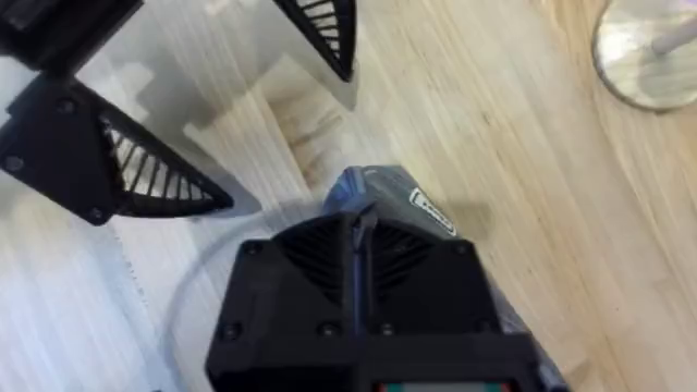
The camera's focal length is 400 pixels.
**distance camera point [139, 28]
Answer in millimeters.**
Roughly 294mm from the viewpoint.

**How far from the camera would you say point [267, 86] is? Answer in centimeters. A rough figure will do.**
Around 30cm.

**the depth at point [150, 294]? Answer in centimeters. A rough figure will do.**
Estimated at 29cm.

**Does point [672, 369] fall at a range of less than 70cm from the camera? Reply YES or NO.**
YES

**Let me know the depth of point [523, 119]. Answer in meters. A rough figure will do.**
Somewhere near 0.31m.

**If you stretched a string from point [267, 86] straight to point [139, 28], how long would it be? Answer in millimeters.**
The distance is about 102mm.

